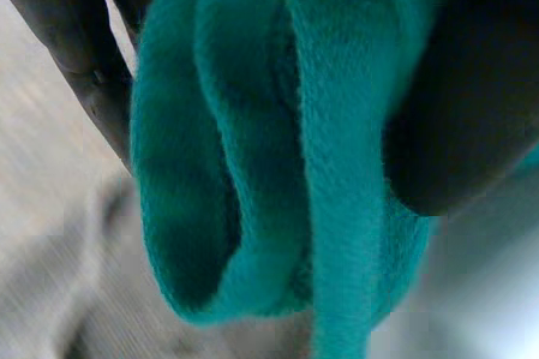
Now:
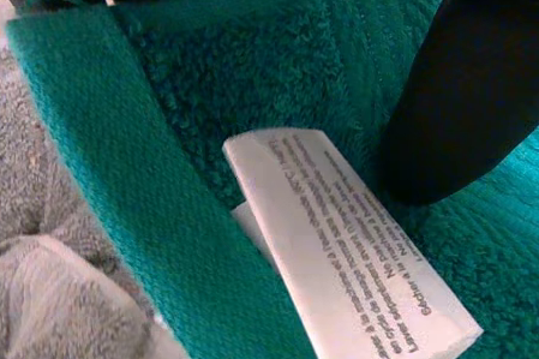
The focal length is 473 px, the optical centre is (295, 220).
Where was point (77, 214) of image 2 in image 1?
[232, 349]
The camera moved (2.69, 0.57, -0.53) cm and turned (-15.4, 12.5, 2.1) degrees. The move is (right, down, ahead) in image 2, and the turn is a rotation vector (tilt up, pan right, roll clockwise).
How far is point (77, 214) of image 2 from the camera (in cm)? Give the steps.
Same point in image 1: (232, 349)
Lens distortion: small
With the camera's turn undone = (232, 349) rotated by (15.4, -12.5, -2.1) degrees = (129, 226)
Parallax in x = 129 - 77 = 52 px
Pixels from centre = 129 - 295 = -166 px
Depth = (focal length * move right - pixels from centre * move ahead) / parallax = (473 * 2.69 - (-166) * (-0.53)) / 52 = (1272.37 - 87.98) / 52 = 1184.39 / 52 = 22.8 cm
